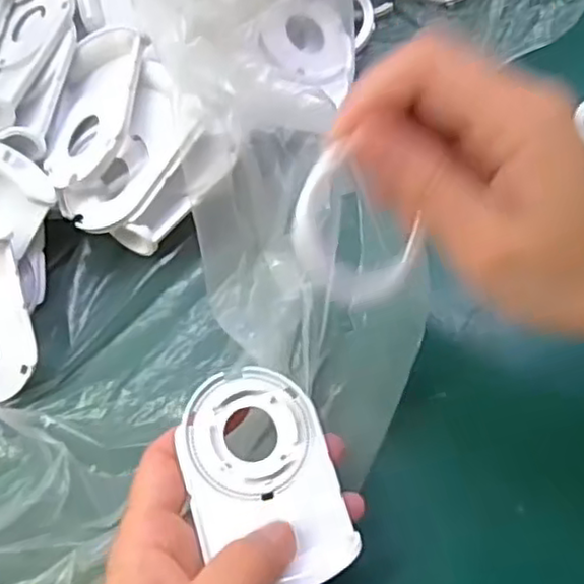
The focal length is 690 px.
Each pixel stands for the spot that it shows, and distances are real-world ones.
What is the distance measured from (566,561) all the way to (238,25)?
10.79 inches

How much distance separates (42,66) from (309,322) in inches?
7.26

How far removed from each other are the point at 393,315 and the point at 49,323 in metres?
0.169

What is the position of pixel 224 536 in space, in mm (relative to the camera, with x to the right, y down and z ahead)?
(-25, 90, 251)

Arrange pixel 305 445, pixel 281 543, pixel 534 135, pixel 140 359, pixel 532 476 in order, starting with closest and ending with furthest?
pixel 534 135 → pixel 281 543 → pixel 305 445 → pixel 532 476 → pixel 140 359

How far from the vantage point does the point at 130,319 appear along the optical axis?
34.2 cm

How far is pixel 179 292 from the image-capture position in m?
0.346

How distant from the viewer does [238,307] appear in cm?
34.2

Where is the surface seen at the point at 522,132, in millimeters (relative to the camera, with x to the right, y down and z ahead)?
(68, -47, 207)

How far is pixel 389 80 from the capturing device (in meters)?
0.216

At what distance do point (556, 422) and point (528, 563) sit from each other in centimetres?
6.2

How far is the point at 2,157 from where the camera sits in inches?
12.79

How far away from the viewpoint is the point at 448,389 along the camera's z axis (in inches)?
12.47

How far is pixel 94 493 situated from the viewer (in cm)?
29.7

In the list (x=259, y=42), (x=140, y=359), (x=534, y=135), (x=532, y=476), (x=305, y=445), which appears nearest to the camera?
(x=534, y=135)

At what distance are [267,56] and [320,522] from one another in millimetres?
243

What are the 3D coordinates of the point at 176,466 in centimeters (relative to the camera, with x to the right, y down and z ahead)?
(-4.3, 6.6, 25.7)

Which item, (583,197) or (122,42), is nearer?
(583,197)

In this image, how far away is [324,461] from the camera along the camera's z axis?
0.882 ft

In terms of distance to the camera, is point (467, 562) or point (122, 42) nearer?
point (467, 562)

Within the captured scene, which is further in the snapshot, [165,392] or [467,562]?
[165,392]

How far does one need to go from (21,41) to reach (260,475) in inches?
10.34

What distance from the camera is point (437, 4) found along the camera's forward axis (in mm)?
418
